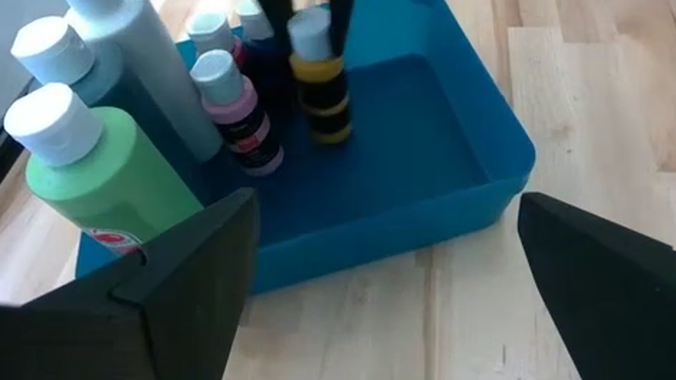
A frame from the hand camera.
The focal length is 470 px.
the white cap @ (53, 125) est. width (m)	0.031
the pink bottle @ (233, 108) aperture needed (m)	0.029
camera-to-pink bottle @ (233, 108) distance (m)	0.285
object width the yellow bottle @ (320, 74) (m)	0.029
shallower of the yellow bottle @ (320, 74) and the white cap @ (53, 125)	white cap
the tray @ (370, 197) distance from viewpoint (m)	0.319
